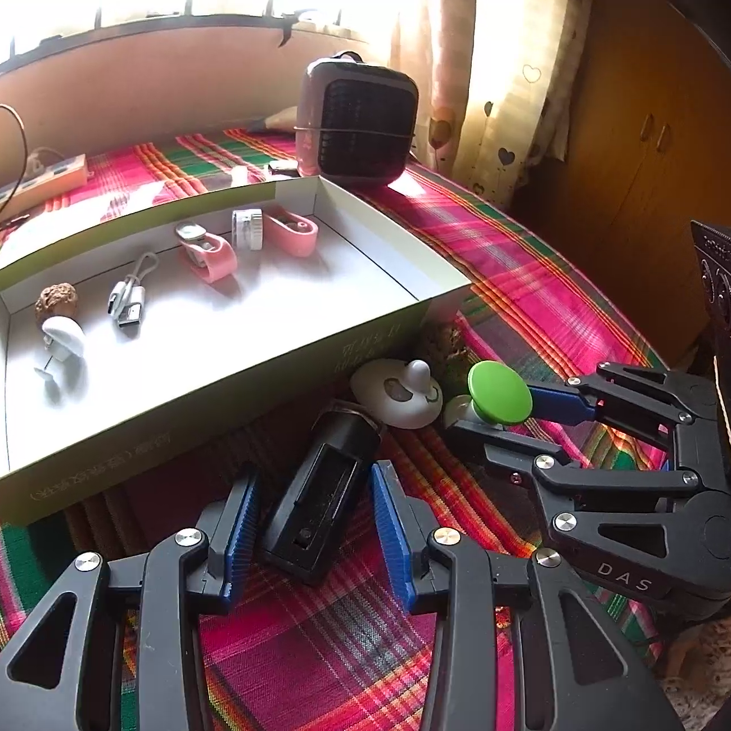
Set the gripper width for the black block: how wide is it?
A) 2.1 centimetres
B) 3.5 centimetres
A)
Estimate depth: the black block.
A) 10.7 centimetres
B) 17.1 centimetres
A)
